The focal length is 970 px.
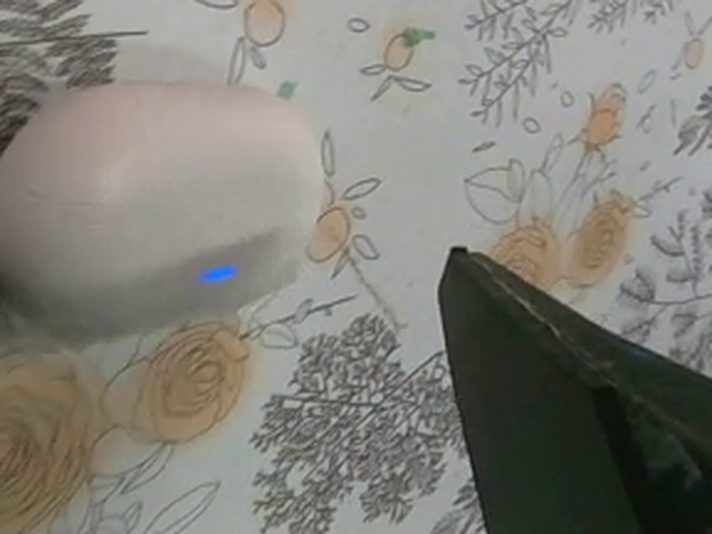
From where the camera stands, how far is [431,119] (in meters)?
0.223

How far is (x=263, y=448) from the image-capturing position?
218mm

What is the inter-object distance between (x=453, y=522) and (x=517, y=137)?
11.2cm

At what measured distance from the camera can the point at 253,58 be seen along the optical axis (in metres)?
0.179

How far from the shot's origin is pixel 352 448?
0.795 ft

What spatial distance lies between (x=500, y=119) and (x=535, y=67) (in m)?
0.016

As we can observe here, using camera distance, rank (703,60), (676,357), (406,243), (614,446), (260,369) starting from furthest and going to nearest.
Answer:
(676,357), (703,60), (406,243), (260,369), (614,446)

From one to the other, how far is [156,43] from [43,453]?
0.253 ft

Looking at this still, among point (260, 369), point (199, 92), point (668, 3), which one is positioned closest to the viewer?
point (199, 92)

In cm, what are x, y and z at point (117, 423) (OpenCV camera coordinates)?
(-4.6, 3.0, 18.6)

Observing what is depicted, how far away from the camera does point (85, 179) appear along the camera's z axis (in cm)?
13.2

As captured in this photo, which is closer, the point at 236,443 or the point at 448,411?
the point at 236,443

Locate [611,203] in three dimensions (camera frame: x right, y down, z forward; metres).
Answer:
(0.074, -0.019, 0.294)

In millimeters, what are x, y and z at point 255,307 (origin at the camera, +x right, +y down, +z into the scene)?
(-21, 8, 202)

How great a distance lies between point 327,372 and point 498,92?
0.257 feet

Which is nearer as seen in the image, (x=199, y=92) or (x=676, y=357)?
(x=199, y=92)

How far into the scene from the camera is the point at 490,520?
0.132 m

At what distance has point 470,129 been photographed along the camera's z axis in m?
0.234

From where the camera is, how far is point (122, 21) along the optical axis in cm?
15.6

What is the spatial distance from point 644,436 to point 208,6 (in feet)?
0.369

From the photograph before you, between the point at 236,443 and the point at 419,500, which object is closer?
the point at 236,443

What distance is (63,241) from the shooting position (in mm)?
132

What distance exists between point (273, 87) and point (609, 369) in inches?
4.06
